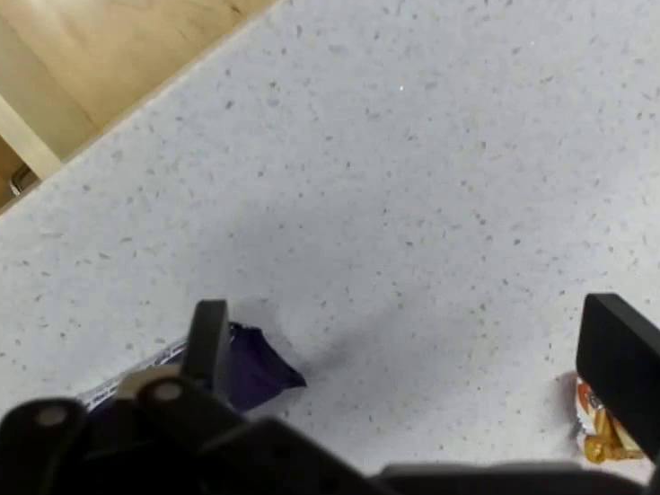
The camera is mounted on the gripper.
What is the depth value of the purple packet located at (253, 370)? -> approx. 240 millimeters
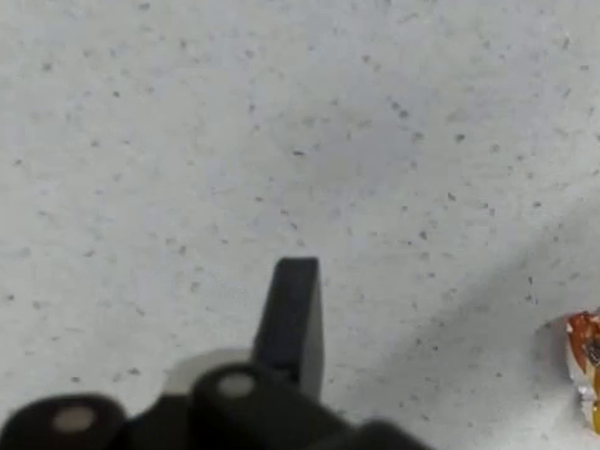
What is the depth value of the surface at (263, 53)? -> approx. 227 millimeters
